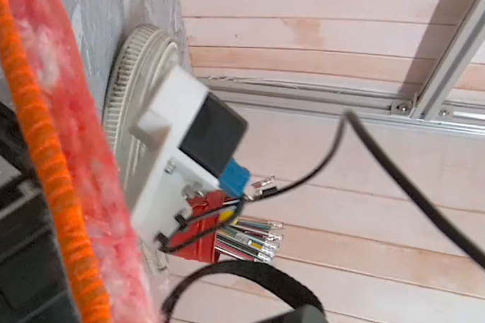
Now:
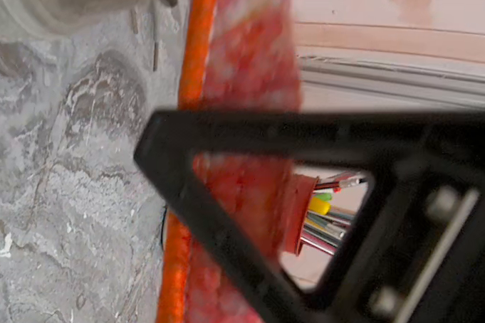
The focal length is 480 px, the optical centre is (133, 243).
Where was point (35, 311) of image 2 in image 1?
out of view
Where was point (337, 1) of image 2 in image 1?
[238, 25]
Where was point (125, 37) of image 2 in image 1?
hidden
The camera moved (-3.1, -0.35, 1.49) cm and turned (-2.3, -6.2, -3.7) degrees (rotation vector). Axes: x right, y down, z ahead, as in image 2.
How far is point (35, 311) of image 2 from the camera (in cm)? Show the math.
Same point in image 1: out of view, so can't triangulate
Depth by eye ~ 28.9 cm
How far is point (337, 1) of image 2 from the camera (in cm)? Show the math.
Same point in image 1: (238, 25)
Lens distortion: small, but non-square pixels can throw off triangulation
Depth by eye ~ 66.8 cm
